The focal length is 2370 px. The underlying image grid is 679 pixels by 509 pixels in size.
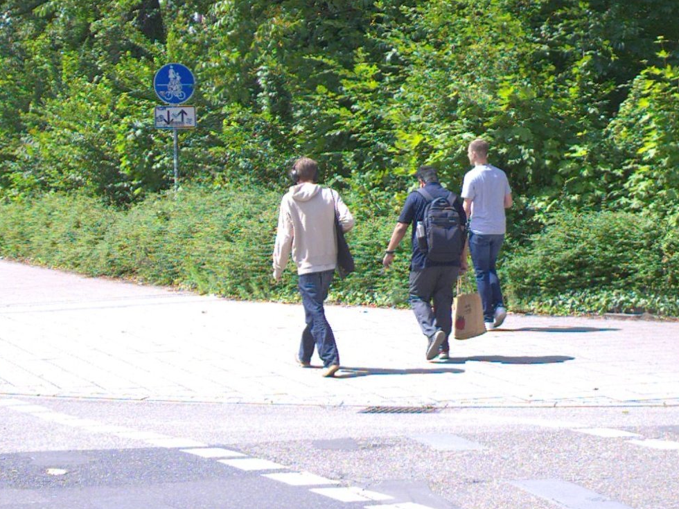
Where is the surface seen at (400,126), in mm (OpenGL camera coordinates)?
(749, 1560, -29041)

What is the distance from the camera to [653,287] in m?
23.9

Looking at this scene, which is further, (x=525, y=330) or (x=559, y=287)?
(x=559, y=287)

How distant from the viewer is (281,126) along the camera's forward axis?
30.9 metres

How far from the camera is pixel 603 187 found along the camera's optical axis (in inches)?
987

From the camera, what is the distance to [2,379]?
64.4ft

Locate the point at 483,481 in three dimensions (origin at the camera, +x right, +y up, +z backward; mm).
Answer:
(725, -1136, -11965)

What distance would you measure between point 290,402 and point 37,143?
95.7 feet

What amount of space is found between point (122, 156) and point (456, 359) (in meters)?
20.5

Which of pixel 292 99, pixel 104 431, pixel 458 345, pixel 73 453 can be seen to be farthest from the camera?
pixel 292 99

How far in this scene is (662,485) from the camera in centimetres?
1181

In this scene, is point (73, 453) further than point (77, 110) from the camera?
No

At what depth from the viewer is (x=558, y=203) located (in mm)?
25068

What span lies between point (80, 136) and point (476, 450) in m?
31.5

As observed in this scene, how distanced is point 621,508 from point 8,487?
317 cm

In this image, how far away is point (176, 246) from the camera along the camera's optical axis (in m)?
32.4

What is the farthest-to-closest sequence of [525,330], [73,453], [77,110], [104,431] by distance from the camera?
1. [77,110]
2. [525,330]
3. [104,431]
4. [73,453]

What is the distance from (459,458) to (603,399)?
464 cm

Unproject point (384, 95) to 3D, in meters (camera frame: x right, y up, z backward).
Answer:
(0.53, 1.89, -28.27)

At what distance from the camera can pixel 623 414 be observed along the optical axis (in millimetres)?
16283

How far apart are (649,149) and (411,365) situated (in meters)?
6.46

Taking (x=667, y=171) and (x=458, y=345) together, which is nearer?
(x=458, y=345)

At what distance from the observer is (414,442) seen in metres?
13.9
